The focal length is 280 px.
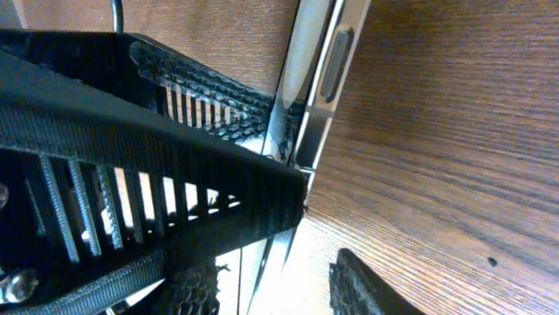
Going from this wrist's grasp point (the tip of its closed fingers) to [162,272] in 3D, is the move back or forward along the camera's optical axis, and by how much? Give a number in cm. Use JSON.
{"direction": "back", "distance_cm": 2.5}

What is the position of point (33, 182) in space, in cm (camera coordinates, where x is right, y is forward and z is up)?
(-5.2, 6.0, -0.6)

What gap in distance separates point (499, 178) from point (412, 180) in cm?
3.0

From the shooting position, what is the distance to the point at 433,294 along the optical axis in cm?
12.4

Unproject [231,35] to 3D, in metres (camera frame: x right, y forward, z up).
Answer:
(-0.030, 0.183, 0.079)

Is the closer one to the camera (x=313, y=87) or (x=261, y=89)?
(x=313, y=87)

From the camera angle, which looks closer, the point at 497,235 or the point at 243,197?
the point at 243,197

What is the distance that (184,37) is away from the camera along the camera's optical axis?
0.716 feet

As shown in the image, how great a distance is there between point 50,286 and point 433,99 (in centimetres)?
13.5

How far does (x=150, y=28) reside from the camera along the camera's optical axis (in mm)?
250

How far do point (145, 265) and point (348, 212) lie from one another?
105 millimetres

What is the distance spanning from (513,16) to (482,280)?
9.7 centimetres

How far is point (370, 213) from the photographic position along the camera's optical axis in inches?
5.45

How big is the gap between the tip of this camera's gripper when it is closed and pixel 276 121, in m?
0.049

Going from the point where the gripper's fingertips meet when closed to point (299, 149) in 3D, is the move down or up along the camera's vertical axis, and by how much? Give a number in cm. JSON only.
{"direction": "up", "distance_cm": 3.7}

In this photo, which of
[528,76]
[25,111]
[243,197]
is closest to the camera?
[25,111]

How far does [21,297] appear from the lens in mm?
63

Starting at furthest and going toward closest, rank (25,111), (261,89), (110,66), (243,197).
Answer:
1. (261,89)
2. (110,66)
3. (243,197)
4. (25,111)

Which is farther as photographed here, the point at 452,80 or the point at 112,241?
the point at 452,80

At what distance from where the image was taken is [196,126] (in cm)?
14.6

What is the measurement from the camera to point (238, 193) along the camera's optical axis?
0.069 metres

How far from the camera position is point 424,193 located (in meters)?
0.121

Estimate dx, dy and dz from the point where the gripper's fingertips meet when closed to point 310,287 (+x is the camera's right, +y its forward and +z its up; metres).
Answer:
(0.021, 0.078, -0.045)

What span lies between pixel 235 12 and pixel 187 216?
0.491ft

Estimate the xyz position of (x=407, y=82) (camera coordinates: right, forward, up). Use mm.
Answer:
(54, 118, 31)

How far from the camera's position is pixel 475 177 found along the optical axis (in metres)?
0.107

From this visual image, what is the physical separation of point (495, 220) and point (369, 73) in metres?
0.077
